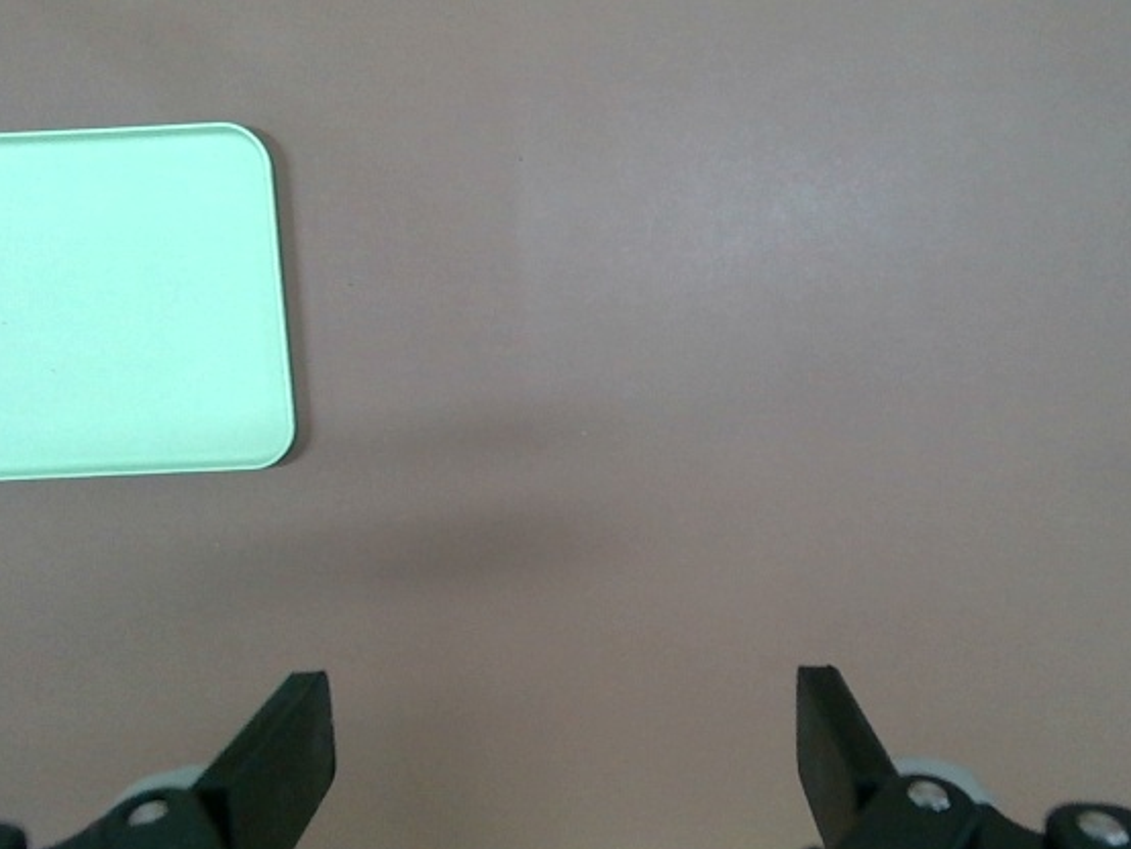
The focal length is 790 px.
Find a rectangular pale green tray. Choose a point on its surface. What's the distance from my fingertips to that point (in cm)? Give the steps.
Where the fingertips would meet: at (565, 680), depth ~ 16.4 cm
Rectangular pale green tray: at (125, 313), depth ~ 61.3 cm
Forward = object depth - fingertip depth = 61.3 - 16.4 = 44.9 cm
Right of the fingertips ~ -37.4 cm
Down from the fingertips ~ -12.2 cm
Straight-line distance = sqrt(forward**2 + right**2 + down**2) = sqrt(44.9**2 + (-37.4)**2 + (-12.2)**2) = 59.7 cm
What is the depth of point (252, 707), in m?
0.66
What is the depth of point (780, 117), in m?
0.59
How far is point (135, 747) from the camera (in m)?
0.66
